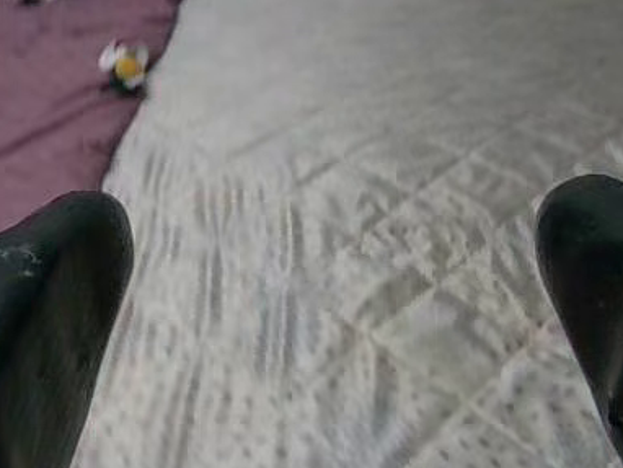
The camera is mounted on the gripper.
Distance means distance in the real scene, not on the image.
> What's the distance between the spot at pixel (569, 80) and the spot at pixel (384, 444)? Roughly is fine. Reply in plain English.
The direct distance between the spot at pixel (569, 80) and the spot at pixel (384, 444) works out to 61 cm.
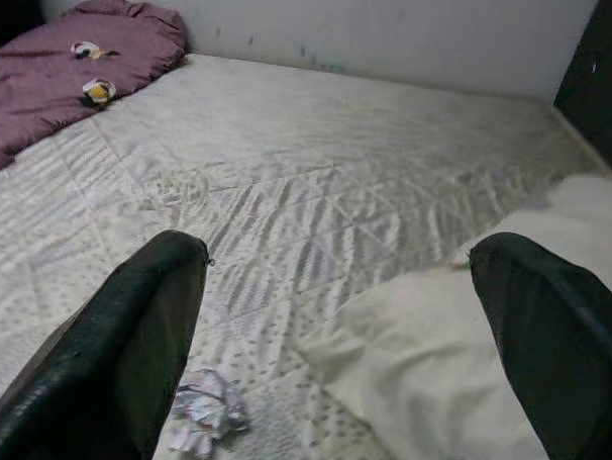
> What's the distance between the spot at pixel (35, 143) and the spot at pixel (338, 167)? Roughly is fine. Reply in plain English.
The direct distance between the spot at pixel (35, 143) and the spot at pixel (338, 167) works out to 63 cm.
